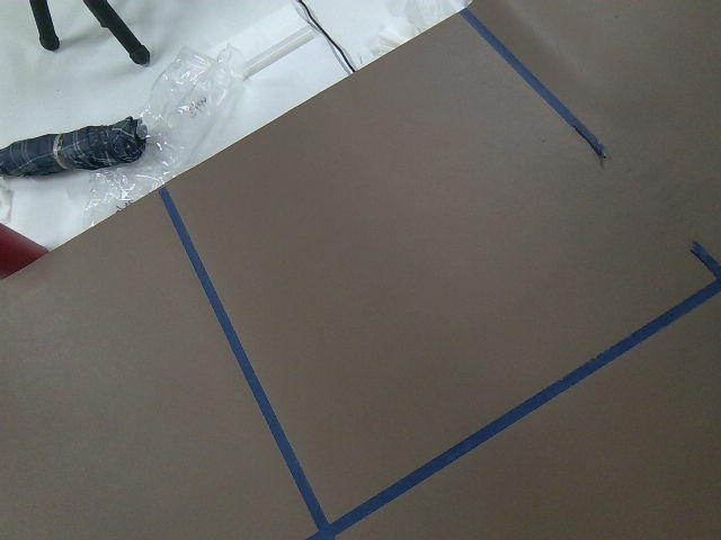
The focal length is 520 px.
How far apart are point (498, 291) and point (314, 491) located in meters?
0.238

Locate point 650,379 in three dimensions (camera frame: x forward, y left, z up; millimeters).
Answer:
(432, -239, -88)

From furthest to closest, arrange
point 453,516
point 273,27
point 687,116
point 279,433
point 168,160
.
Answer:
1. point 273,27
2. point 168,160
3. point 687,116
4. point 279,433
5. point 453,516

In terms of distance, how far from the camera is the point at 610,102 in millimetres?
529

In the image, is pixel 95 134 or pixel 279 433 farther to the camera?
pixel 95 134

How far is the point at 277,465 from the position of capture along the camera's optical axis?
45.8cm

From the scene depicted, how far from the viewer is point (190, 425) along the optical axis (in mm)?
483

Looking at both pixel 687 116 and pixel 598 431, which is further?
pixel 687 116

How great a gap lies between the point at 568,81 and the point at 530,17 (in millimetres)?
98

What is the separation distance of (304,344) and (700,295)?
0.350 meters

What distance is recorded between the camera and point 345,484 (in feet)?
1.454

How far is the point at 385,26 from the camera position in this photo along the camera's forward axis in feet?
2.441

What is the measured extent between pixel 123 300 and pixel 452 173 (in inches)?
14.27

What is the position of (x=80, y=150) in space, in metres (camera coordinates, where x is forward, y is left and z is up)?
(0.719, 0.385, 0.169)

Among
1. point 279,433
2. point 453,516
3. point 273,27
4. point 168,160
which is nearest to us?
point 453,516

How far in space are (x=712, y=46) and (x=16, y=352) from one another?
0.784 meters

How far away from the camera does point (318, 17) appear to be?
779 millimetres

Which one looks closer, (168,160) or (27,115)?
(168,160)

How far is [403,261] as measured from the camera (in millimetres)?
505

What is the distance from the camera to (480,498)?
422 mm

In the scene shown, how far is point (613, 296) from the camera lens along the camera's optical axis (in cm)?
46.0

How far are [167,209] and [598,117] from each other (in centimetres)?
46.2

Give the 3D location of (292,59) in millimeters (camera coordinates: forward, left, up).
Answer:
(757, 99, 310)
